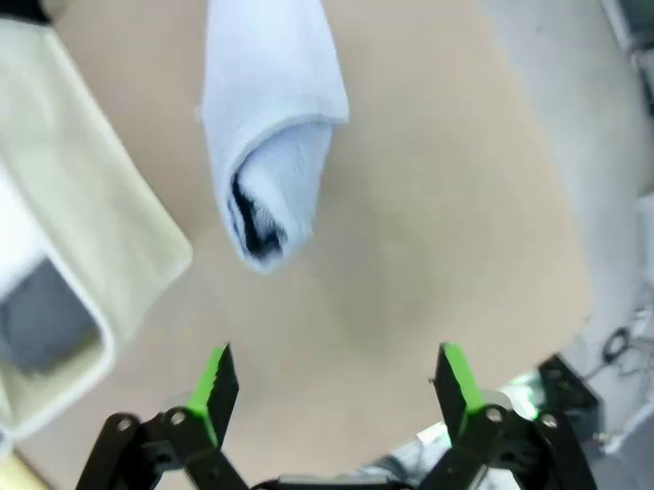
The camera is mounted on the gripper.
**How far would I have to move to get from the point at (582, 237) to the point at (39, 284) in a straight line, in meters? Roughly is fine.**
They're about 1.70 m apart.

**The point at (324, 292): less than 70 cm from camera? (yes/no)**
yes

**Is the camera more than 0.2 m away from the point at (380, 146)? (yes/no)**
yes

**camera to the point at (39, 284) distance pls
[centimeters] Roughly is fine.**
The depth is 24 cm.

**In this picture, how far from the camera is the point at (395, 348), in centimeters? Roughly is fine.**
The camera is 36 cm from the point at (395, 348).

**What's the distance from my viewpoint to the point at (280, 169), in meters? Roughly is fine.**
Its depth is about 0.13 m.

